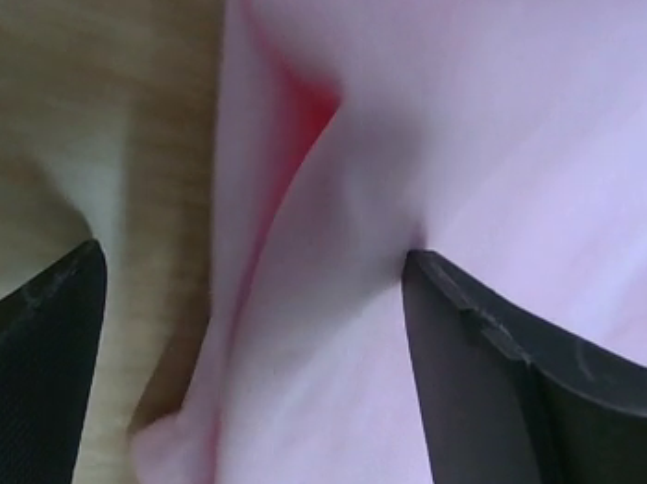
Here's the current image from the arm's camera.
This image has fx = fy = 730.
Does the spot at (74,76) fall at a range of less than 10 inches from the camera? yes
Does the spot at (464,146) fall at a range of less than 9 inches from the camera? yes
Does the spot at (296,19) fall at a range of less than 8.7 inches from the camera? yes
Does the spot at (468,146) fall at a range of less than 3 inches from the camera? no
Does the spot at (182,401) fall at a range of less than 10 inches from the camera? yes
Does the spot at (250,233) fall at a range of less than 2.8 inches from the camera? no
